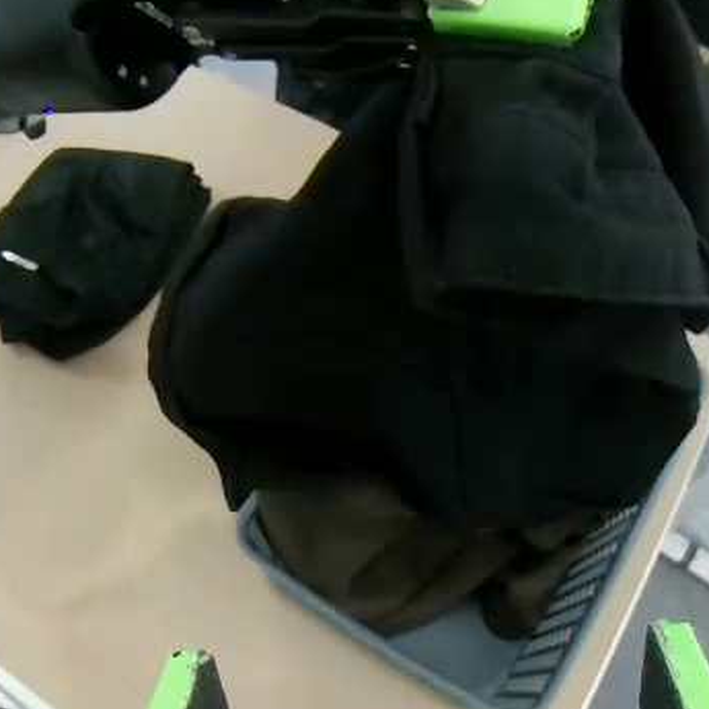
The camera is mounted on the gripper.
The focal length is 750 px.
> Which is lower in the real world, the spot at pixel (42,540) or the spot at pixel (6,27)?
spot at pixel (42,540)
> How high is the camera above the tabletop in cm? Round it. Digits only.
57
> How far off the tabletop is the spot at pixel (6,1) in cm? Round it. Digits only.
45
